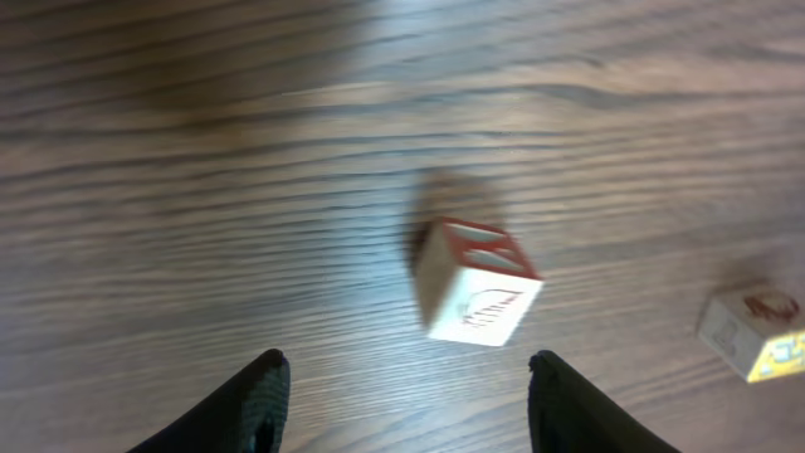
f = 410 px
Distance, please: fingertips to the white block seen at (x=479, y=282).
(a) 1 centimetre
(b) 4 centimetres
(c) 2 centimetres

(b)

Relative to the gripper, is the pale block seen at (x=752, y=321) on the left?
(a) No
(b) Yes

(a)

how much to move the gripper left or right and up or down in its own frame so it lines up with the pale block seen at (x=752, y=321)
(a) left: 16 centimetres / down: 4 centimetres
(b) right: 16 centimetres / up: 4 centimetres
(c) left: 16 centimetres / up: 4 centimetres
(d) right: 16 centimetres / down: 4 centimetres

(d)

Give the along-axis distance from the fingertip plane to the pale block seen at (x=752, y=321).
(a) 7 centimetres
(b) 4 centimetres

(a)

